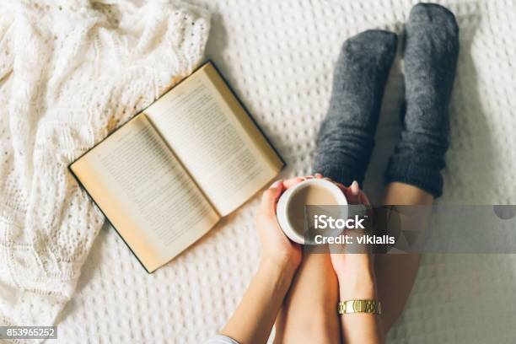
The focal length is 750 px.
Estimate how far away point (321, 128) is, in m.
1.140
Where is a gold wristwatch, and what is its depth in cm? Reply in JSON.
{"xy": [359, 307], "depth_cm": 100.3}
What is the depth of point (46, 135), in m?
1.086
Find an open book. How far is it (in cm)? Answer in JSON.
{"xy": [178, 167], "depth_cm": 110.8}
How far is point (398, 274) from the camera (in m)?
1.074
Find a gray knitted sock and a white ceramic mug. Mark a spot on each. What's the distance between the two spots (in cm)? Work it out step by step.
Gray knitted sock: at (354, 106), depth ~ 113.0 cm
White ceramic mug: at (292, 192), depth ~ 99.0 cm
Difference in the image plane ~ 16.1 cm
Depth difference = 113.0 - 99.0 = 14.0 cm
Total distance = sqrt(difference in the image plane**2 + depth difference**2) = sqrt(16.1**2 + 14.0**2) = 21.3 cm
